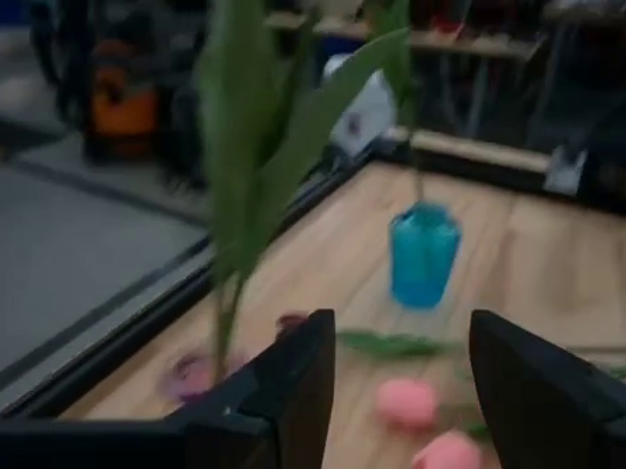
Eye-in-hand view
Q1. What is the maximum extent of the blue vase @ (425, 231)?
A1. around 10.4 centimetres

Q2. Looking at the picture, what's the actual width of the pink tulip @ (407, 395)?
A2. around 4.4 centimetres

Q3. Measure the width of the blue vase @ (425, 231) from the image.
A3. around 6.2 centimetres

Q4. Of the two, the blue vase @ (425, 231) and the pink tulip @ (407, 395), which one is farther back?
A4. the blue vase

